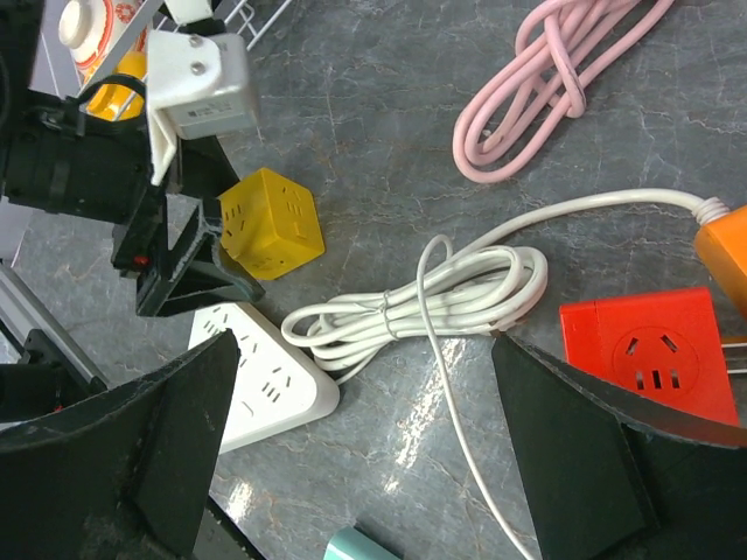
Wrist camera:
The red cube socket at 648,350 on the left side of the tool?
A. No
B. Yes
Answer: A
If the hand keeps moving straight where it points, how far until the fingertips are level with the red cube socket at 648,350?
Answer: 1.9 cm.
